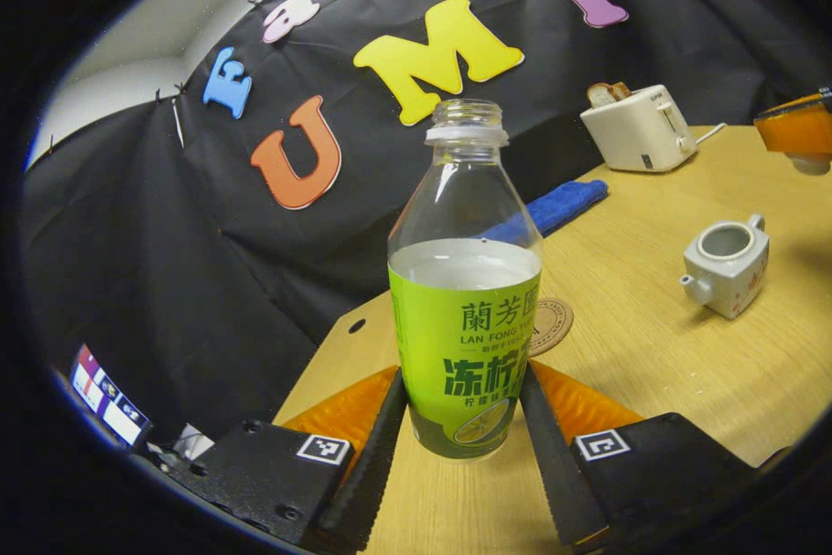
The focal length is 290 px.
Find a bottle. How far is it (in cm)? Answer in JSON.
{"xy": [465, 278], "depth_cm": 9.4}
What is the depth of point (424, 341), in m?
0.102
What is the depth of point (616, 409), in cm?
8.6
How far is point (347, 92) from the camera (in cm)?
58.3
